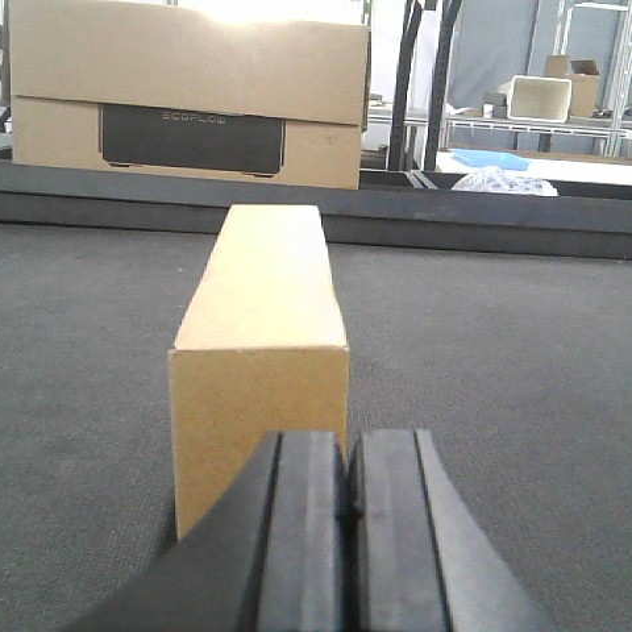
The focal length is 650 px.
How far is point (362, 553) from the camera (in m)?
0.088
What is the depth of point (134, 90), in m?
0.874
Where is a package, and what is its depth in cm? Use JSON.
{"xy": [127, 86], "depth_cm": 87.2}
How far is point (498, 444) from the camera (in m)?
0.449
